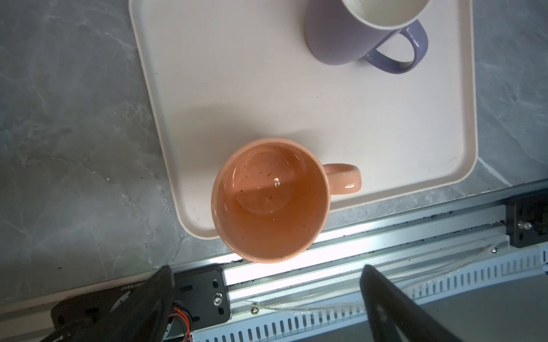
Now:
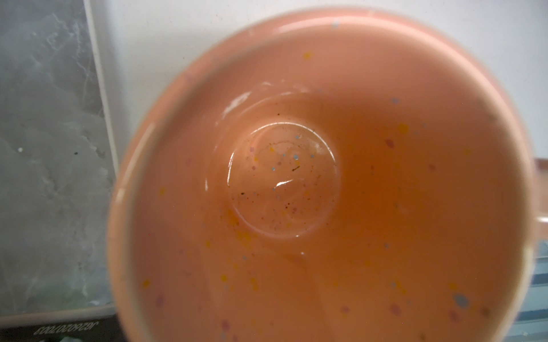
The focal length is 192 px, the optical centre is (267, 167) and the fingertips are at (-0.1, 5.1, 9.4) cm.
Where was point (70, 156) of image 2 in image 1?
[138, 180]
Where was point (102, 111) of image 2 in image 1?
[160, 153]
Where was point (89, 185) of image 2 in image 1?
[150, 195]
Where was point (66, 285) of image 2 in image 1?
[138, 258]
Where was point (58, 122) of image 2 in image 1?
[130, 161]
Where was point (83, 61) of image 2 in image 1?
[144, 125]
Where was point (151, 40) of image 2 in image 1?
[183, 111]
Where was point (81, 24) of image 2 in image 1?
[142, 105]
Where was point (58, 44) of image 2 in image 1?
[129, 117]
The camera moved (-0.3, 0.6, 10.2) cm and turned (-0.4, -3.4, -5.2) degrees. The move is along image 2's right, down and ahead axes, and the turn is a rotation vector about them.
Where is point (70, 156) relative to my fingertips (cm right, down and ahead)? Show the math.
Match in image 1: (138, 180)
Lens distortion: small
Without the rotation = (138, 180) rotated by (0.4, 3.4, 5.2) degrees = (153, 167)
Shift in x = 153 - 70 = 83 px
Pixels from centre = 153 - 267 = -114 px
Depth = (focal length * move right - pixels from centre * move ahead) / shift = (192 * (-0.3) - (-114) * 10.2) / 83 = (-57.6 - (-1162.8)) / 83 = 1105.2 / 83 = 13.3 cm
Right of the camera = (x - centre x) * depth / focal length = (70 - 267) * 13.3 / 192 = -13.6 cm
Down from the camera = (y - centre y) * depth / focal length = (156 - 167) * 13.3 / 192 = -0.8 cm
Offset = (right, down, depth) - fingertips = (-13.6, -0.8, 13.3) - (-0.1, 5.1, 9.4) = (-13.5, -5.9, 3.9) cm
Between the fingers? no
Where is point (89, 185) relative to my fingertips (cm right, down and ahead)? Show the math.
Match in image 1: (150, 195)
Lens distortion: small
Without the rotation = (150, 195) rotated by (0.4, 3.4, 5.2) degrees = (163, 183)
Shift in x = 163 - 89 = 74 px
Pixels from centre = 163 - 267 = -104 px
Depth = (focal length * move right - pixels from centre * move ahead) / shift = (192 * (-0.3) - (-104) * 10.2) / 74 = (-57.6 - (-1060.8)) / 74 = 1003.2 / 74 = 13.6 cm
Right of the camera = (x - centre x) * depth / focal length = (89 - 267) * 13.6 / 192 = -12.6 cm
Down from the camera = (y - centre y) * depth / focal length = (185 - 167) * 13.6 / 192 = 1.3 cm
Offset = (right, down, depth) - fingertips = (-12.6, 1.3, 13.6) - (-0.1, 5.1, 9.4) = (-12.5, -3.8, 4.2) cm
Between the fingers? no
